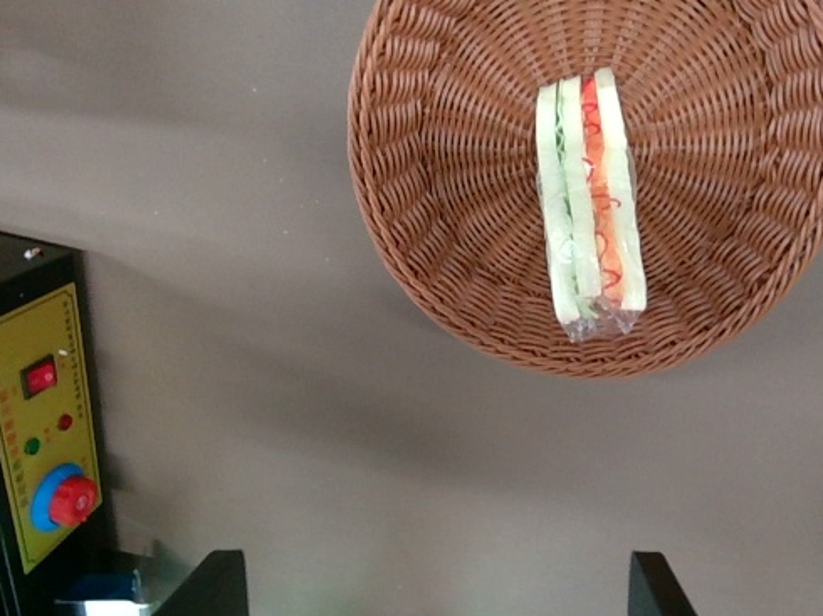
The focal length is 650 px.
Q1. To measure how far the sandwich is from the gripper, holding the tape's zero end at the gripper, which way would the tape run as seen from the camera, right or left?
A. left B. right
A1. B. right

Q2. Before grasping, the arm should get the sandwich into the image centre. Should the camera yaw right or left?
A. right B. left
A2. A. right

